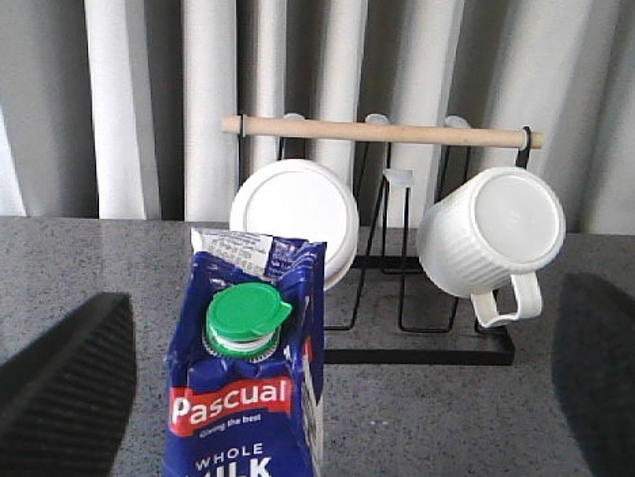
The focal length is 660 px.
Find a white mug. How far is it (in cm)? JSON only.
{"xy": [498, 228], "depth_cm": 45.7}
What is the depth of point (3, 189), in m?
0.650
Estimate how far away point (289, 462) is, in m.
0.254
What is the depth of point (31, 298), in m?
0.562
